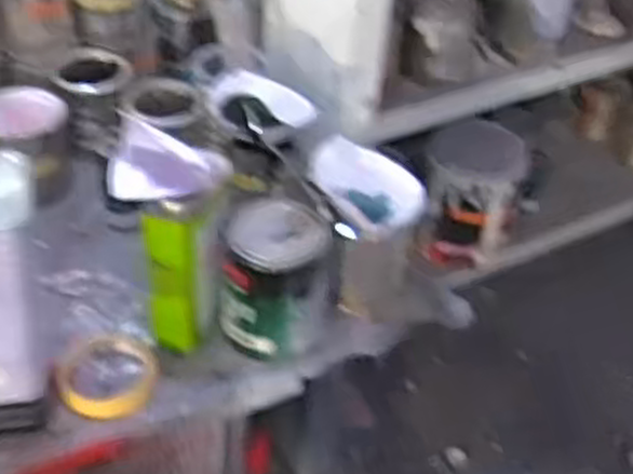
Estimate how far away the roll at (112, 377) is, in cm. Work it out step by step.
Endpoints: (54, 375), (159, 375)
Actual size ≈ 10.3 cm
Apparent size = 159 - 54 = 105 px
Focal length ≈ 860 px
Depth = focal length · actual size / apparent size = 860 · 10.3 / 105 = 84.4 cm
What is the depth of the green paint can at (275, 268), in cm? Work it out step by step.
Endpoints: (275, 196), (275, 360)
Actual size ≈ 16.9 cm
Apparent size = 360 - 196 = 164 px
Depth = focal length · actual size / apparent size = 860 · 16.9 / 164 = 88.6 cm
